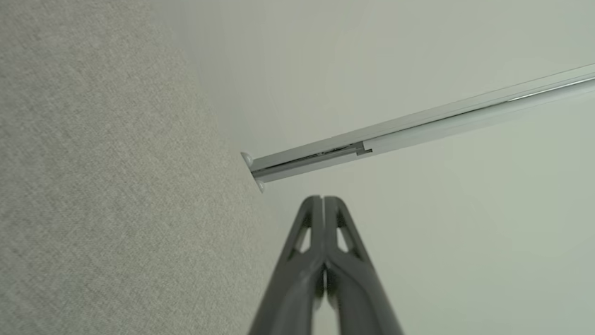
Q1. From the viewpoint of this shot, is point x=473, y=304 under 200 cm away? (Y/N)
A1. Y.

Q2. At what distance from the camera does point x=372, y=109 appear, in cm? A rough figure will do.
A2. The camera is 68 cm from point x=372, y=109.

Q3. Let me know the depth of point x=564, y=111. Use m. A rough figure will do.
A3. Its depth is about 0.64 m.

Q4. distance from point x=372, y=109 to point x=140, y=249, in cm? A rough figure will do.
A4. The distance is about 55 cm.

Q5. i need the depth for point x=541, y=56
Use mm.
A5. It's about 608 mm away.

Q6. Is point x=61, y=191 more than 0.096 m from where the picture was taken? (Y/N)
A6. Y.

